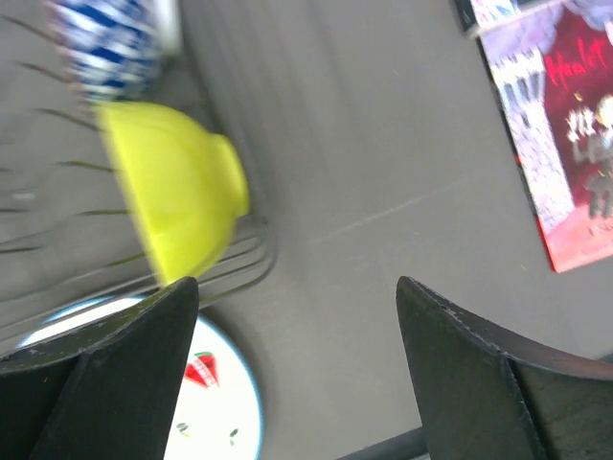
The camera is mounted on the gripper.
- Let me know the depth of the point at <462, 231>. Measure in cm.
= 30.2
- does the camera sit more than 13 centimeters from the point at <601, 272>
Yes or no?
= yes
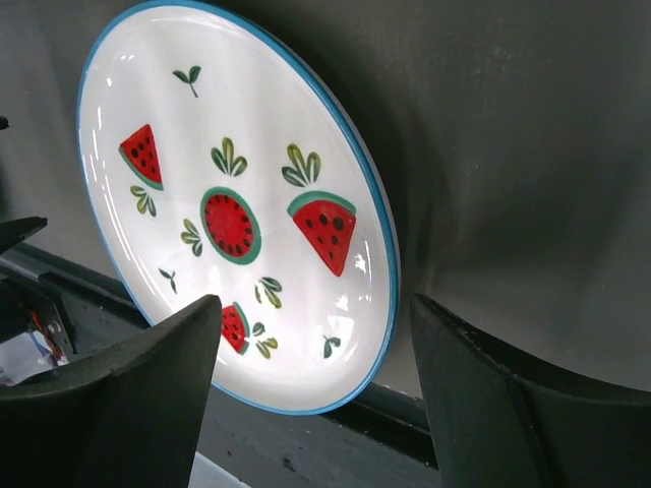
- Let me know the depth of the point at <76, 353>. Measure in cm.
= 43.8
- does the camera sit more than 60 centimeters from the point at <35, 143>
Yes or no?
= no
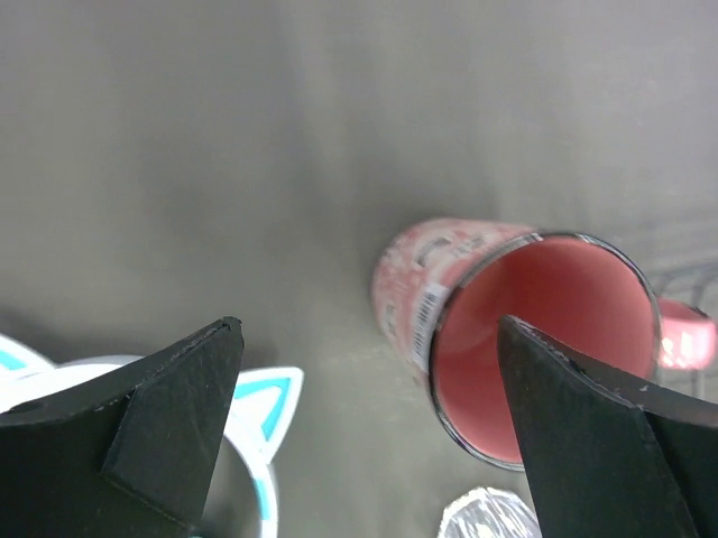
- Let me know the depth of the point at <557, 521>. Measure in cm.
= 10.1
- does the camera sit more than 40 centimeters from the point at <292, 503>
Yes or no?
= no
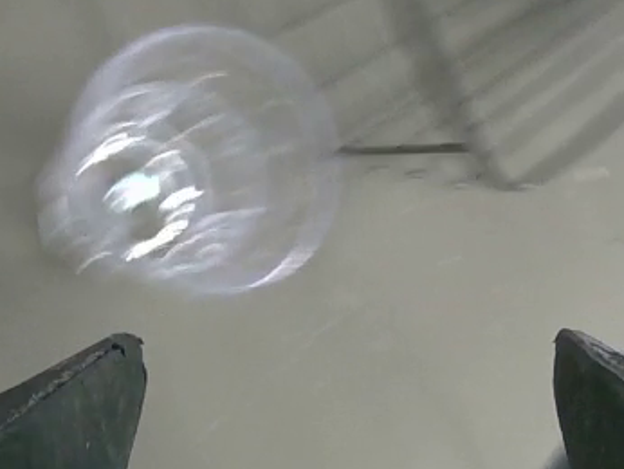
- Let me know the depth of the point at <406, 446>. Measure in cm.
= 36.0
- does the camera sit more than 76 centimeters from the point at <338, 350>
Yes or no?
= no
